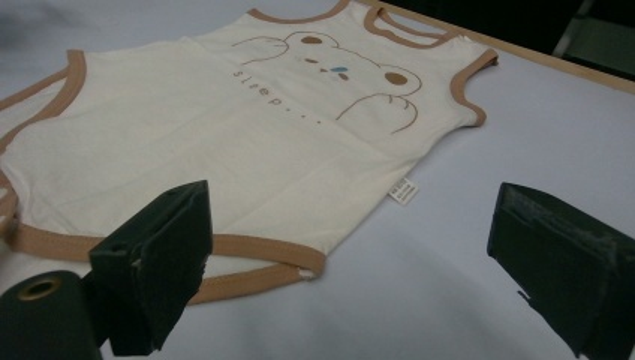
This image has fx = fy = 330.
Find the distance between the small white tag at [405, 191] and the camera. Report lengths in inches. The camera is 7.7 in from the small white tag at [405, 191].
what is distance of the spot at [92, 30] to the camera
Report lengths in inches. The camera is 13.6 in from the spot at [92, 30].
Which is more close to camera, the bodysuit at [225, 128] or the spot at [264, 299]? The spot at [264, 299] is in front.
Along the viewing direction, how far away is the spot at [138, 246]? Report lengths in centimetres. I'd say 6.0 cm.
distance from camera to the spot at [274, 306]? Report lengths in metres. Looks like 0.143 m.
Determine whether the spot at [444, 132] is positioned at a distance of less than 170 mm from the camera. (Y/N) N.
